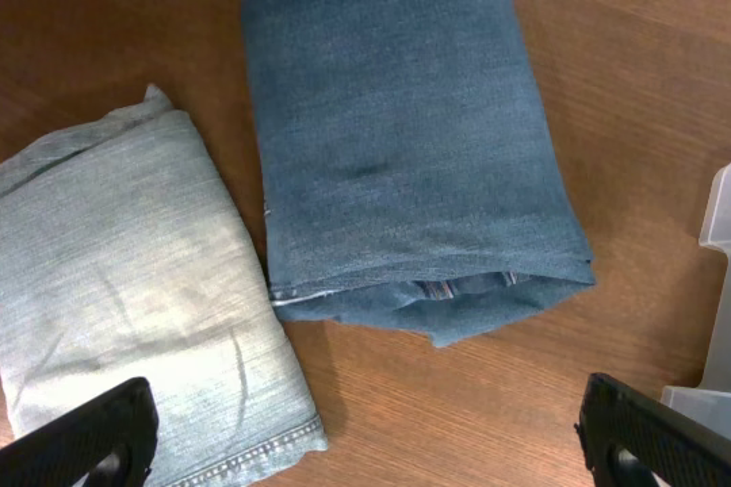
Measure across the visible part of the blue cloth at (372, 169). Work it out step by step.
Physical size ≈ 18.2 cm
Edges: (264, 181), (552, 151)
Size in the image = √((552 − 264)² + (181 − 151)²) = 290 px
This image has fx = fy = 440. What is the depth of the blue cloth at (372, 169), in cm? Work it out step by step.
Distance = focal length × physical size / size in the image = 440 × 18.2 / 290 = 27.6 cm
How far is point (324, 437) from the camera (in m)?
0.281
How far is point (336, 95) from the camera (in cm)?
27.0
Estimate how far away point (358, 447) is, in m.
0.293
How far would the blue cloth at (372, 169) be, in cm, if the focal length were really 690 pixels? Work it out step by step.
Distance = focal length × physical size / size in the image = 690 × 18.2 / 290 = 43.3 cm
